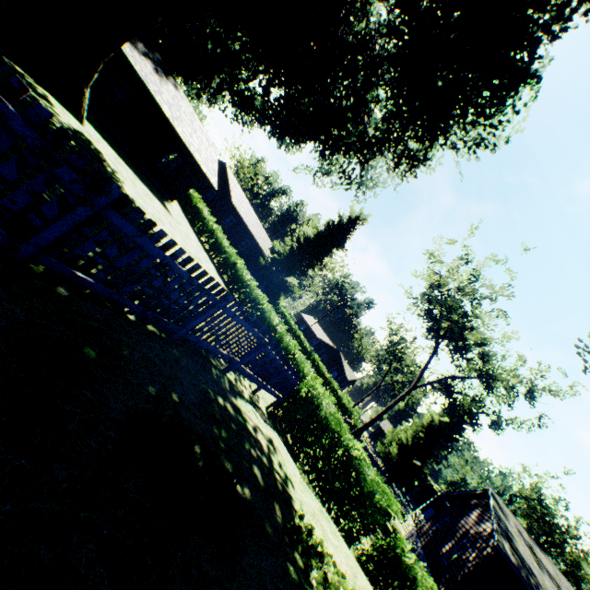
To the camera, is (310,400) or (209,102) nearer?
(310,400)

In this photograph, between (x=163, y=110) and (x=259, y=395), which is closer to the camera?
(x=259, y=395)

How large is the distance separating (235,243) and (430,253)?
24.0 metres

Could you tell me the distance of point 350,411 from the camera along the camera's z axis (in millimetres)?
40375

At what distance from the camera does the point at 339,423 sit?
11.3 metres

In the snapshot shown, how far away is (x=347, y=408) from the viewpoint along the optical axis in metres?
40.5

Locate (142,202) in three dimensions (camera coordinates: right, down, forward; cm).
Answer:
(-754, -458, 1459)

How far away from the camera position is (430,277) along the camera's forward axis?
3209 cm

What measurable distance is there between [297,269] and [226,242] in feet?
56.5

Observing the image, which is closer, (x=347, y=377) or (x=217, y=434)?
(x=217, y=434)

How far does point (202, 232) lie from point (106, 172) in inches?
576

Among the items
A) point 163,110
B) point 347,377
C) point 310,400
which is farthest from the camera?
point 347,377

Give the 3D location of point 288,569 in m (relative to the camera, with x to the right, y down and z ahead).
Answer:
(-0.07, 2.77, 2.98)

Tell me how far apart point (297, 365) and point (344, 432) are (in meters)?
8.79

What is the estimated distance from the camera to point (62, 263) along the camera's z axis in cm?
312

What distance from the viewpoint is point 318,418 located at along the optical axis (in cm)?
1071

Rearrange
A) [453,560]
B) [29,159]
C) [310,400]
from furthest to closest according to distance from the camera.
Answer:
[453,560] > [310,400] > [29,159]

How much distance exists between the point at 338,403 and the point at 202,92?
45010 millimetres

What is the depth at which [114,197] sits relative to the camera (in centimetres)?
284

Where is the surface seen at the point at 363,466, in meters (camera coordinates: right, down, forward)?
(2.25, 5.64, 9.68)

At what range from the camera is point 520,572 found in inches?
470

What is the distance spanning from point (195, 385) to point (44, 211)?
2948 millimetres

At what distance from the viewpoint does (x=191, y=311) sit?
4.81m
